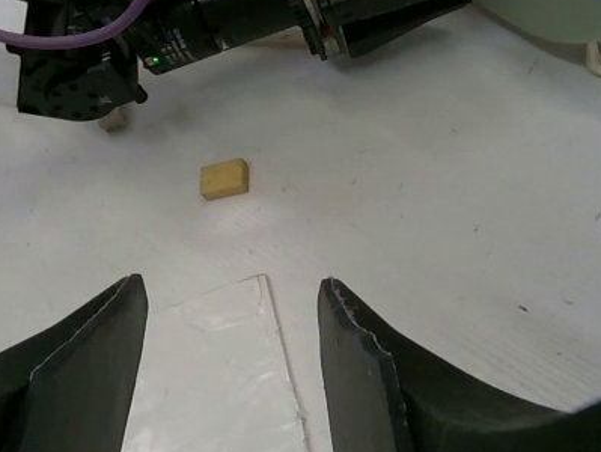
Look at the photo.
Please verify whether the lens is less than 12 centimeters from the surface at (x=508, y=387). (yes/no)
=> no
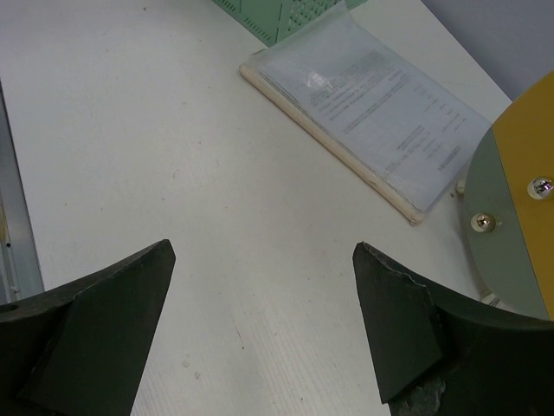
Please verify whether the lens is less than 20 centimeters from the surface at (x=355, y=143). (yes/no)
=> no
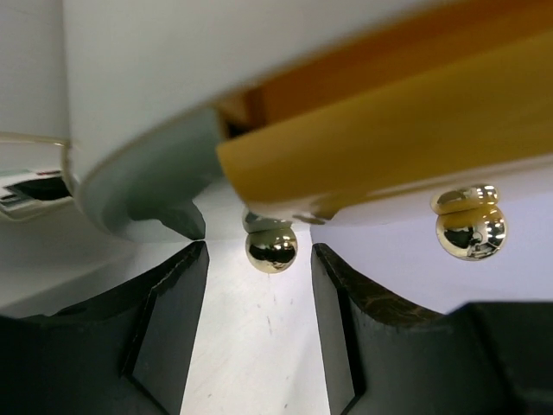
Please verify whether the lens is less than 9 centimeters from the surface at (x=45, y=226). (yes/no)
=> no
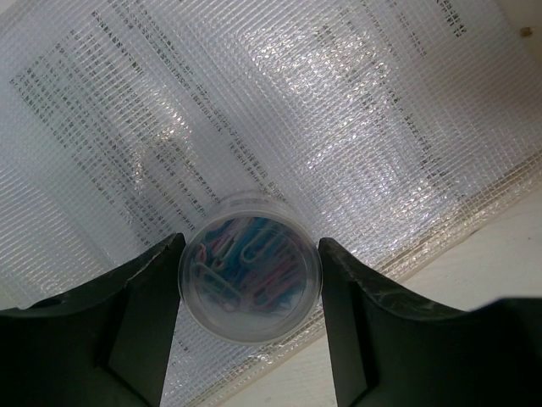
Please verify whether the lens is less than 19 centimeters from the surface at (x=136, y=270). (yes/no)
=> yes
